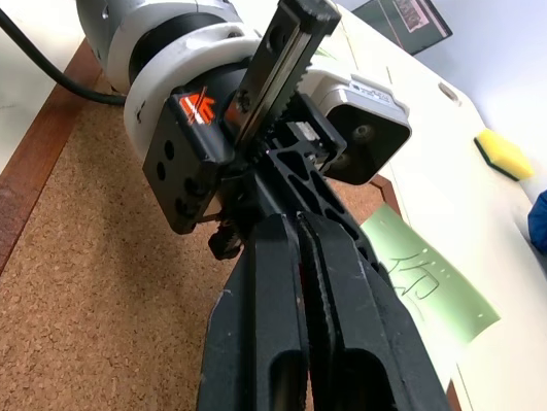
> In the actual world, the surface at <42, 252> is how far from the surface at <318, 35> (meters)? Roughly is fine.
0.14 meters
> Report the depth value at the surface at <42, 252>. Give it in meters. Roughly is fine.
Depth: 0.16 meters.
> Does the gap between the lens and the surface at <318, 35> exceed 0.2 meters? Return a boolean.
False
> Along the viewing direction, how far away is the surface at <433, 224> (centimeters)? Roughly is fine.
It's about 42 centimeters away.
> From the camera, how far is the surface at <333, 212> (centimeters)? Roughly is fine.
Around 11 centimeters.
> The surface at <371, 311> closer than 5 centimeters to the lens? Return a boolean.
False
